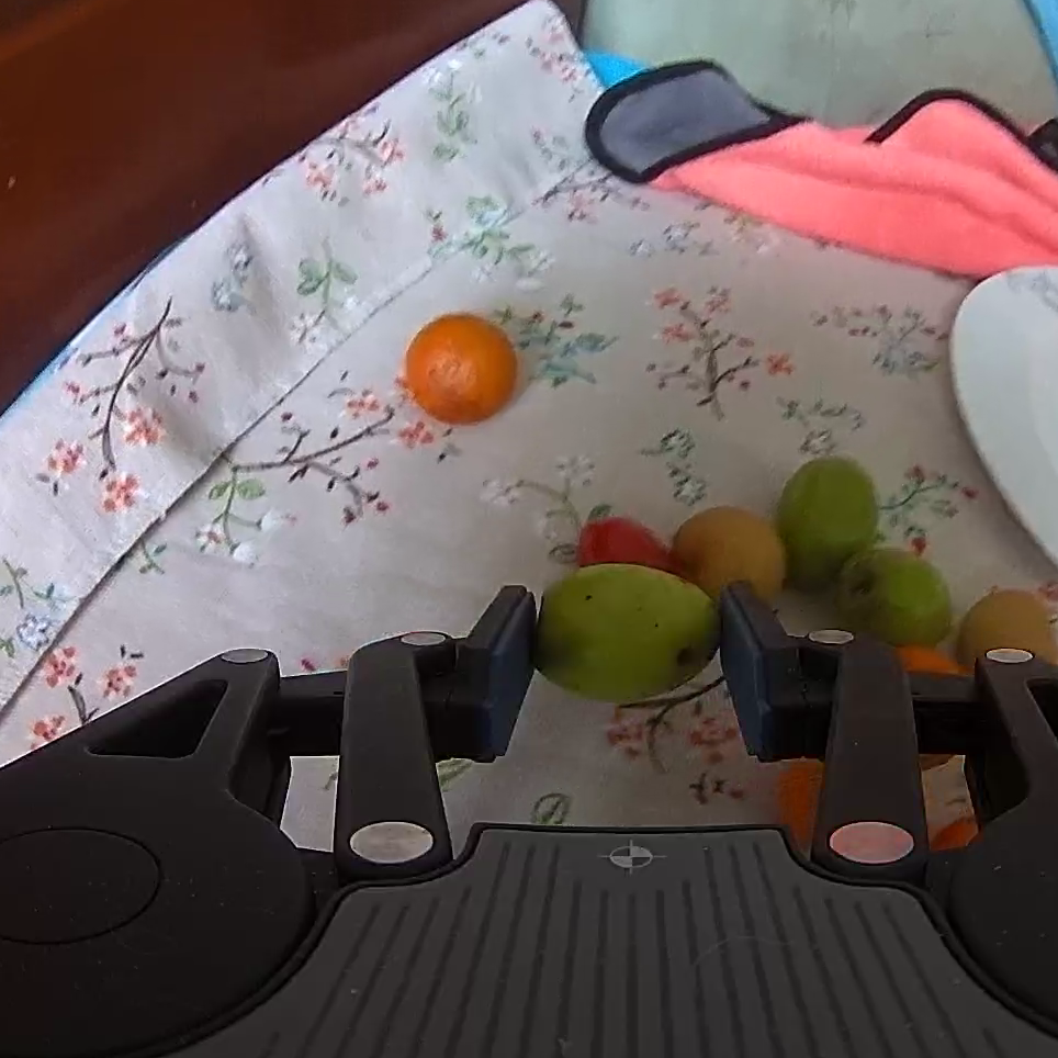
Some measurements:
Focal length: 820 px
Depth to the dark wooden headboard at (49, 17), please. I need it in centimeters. 14.7 centimeters
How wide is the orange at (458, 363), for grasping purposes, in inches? 1.2 inches
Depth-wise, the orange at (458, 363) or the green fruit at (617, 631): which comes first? The green fruit
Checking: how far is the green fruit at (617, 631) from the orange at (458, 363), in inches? 4.3 inches
